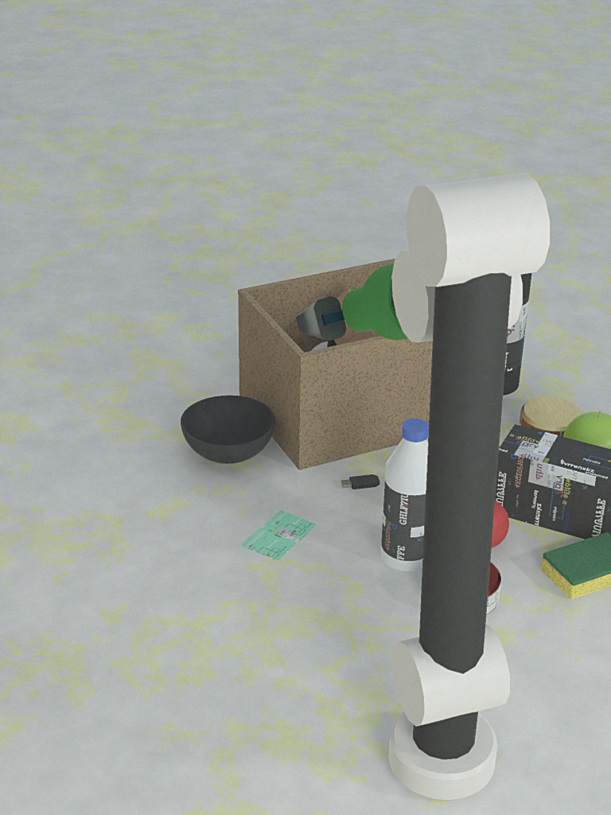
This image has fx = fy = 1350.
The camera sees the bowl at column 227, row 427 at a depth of 1.8 meters.
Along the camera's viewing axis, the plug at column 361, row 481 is 1.7 meters out.
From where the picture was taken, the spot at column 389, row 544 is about 1.6 meters away.
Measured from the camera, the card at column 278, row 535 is 1.6 meters away.
